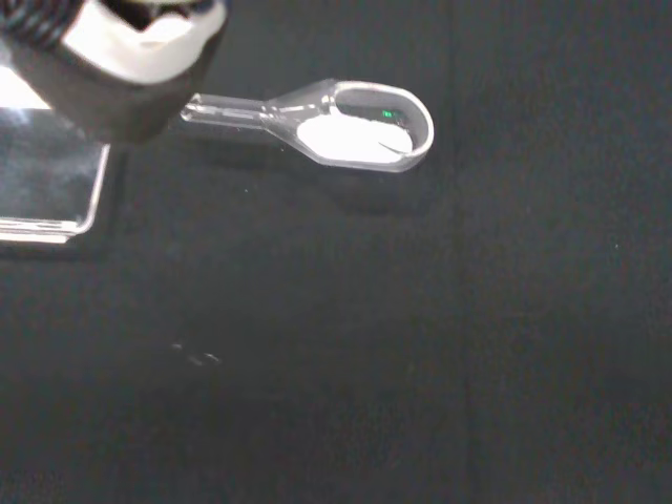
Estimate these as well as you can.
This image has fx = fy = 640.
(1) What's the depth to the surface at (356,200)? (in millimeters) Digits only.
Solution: 273
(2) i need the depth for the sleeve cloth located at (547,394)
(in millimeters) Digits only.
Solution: Not in this picture
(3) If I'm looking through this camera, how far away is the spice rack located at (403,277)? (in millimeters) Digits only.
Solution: Not in the image
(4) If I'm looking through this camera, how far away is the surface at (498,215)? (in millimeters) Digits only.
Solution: 272
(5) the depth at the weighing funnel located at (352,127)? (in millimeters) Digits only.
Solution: 281
